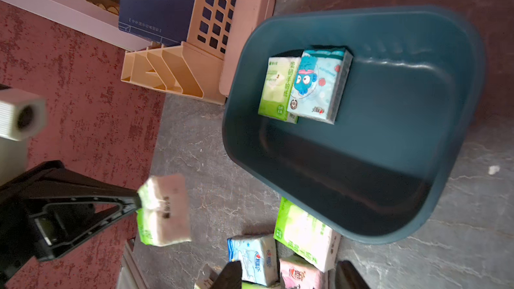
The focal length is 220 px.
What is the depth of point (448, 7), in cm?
19.7
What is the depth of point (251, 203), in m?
0.332
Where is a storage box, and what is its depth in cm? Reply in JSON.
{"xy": [450, 94], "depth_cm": 18.4}
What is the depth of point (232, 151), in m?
0.274
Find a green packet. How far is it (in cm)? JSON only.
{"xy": [279, 89], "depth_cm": 27.3}
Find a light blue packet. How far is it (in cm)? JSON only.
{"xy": [322, 83], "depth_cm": 23.6}
